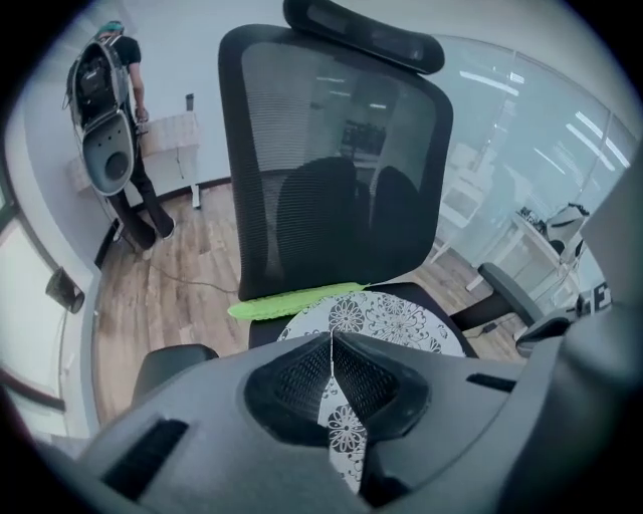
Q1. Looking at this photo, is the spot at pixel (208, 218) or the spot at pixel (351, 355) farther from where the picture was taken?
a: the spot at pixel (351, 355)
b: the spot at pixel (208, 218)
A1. b

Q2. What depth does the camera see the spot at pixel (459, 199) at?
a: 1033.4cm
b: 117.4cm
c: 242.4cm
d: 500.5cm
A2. b

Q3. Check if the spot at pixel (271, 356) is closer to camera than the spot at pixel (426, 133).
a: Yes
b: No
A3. a

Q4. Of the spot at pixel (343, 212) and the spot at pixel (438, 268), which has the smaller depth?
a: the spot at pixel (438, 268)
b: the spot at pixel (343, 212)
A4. b

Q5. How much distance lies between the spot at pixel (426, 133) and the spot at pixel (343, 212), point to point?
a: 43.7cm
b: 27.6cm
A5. b

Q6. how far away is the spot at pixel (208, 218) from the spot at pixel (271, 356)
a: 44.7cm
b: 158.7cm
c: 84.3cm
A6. b

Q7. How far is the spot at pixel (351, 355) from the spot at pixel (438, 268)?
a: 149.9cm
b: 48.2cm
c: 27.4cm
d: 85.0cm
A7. a

